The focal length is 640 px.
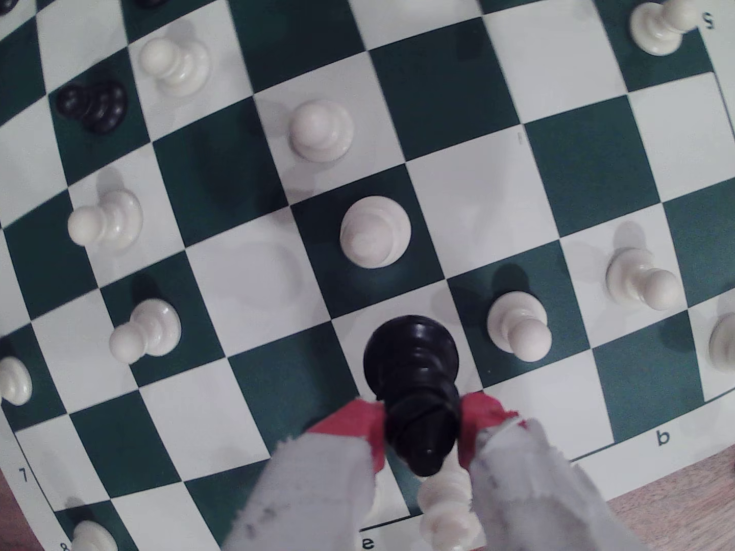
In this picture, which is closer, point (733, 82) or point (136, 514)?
point (733, 82)

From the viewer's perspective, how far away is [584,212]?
0.184 m

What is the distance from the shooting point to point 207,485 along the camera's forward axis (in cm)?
20.6

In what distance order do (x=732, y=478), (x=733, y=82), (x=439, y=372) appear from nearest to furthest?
(x=439, y=372) → (x=733, y=82) → (x=732, y=478)

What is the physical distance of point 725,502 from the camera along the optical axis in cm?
19.5

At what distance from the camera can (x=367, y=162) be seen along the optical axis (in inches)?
7.34

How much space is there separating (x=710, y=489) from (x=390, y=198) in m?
0.161

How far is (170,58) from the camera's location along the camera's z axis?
161 millimetres

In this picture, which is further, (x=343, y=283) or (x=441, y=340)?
(x=343, y=283)

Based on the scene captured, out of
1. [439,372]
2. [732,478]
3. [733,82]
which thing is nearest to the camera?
[439,372]

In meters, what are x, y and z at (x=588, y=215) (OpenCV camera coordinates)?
(0.067, -0.019, 0.184)

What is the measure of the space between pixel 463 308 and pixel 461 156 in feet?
0.151

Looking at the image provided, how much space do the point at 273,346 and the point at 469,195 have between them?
0.252 ft

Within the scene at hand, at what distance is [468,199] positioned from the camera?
0.186 metres

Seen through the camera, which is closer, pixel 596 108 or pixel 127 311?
pixel 596 108

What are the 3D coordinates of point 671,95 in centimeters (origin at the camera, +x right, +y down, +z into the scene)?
(9.7, -5.9, 17.5)

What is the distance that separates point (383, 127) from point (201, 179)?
0.059 metres

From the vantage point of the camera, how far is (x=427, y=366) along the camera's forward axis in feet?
0.393

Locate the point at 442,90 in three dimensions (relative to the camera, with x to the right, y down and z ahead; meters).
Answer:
(0.022, -0.056, 0.181)

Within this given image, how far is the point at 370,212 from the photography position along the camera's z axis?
0.588 ft

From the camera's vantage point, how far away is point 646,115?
0.177 m

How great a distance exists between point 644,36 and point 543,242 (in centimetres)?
7.6
